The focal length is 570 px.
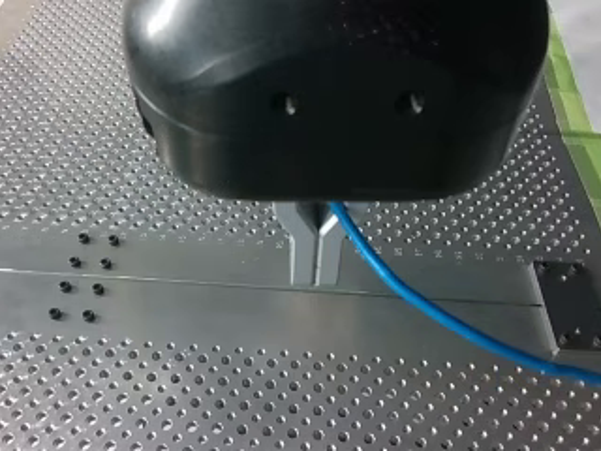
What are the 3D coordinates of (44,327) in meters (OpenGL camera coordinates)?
(-0.227, -0.091, -0.495)

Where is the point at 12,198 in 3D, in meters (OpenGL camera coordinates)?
(-0.308, 0.029, -0.599)

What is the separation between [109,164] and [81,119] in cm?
9.4

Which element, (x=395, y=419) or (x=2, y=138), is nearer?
(x=395, y=419)

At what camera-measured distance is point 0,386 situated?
0.46m

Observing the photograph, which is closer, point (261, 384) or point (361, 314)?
point (261, 384)

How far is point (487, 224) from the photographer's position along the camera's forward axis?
0.61 metres

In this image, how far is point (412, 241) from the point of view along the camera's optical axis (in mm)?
589

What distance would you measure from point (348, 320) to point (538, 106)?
0.42 m

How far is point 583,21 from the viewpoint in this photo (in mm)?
919

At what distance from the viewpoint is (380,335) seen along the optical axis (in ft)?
1.68

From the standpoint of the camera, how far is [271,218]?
60.1cm

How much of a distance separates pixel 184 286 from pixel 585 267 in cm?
39.1

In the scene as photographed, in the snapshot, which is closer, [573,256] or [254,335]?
[254,335]

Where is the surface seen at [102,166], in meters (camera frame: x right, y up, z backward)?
(-0.224, 0.067, -0.639)

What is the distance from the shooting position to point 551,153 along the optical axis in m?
0.69

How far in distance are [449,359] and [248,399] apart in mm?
178

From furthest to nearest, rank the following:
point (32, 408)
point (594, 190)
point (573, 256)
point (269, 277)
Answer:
point (594, 190) > point (573, 256) > point (269, 277) > point (32, 408)

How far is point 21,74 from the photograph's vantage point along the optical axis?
74.8cm

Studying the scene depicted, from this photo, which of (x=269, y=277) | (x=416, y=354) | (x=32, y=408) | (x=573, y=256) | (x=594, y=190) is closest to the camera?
(x=32, y=408)

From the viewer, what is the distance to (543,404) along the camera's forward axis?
1.564ft

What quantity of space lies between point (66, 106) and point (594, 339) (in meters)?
0.64

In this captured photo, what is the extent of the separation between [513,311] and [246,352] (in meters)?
0.25
